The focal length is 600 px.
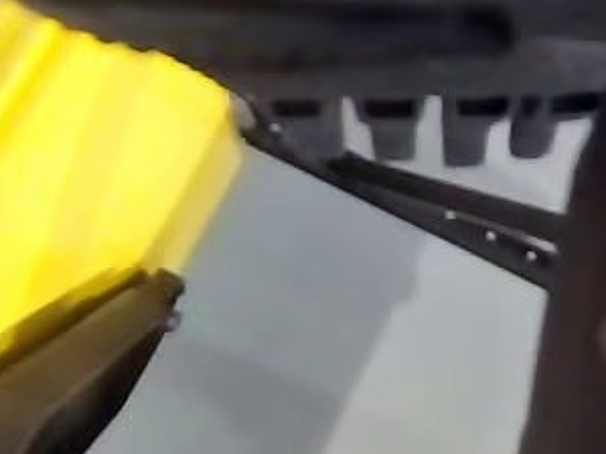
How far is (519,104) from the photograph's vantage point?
8.4 cm

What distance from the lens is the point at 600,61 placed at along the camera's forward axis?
2.24 inches

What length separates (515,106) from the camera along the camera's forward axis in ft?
0.271

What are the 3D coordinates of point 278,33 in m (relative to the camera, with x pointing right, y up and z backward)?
(-0.002, 0.018, -0.059)

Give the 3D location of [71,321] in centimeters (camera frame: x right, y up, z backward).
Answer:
(-14.2, -6.0, -41.6)

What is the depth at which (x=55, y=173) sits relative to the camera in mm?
295

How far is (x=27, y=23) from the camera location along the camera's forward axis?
0.750ft

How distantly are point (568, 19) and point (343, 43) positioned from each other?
2.2 centimetres

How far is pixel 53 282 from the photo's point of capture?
0.354 meters

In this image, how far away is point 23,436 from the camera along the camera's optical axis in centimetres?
29.0

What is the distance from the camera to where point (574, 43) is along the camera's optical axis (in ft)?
0.179

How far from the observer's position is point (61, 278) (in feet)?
1.185

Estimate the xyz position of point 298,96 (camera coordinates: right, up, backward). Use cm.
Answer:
(0.0, 1.6, -7.7)

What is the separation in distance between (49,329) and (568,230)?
372 mm
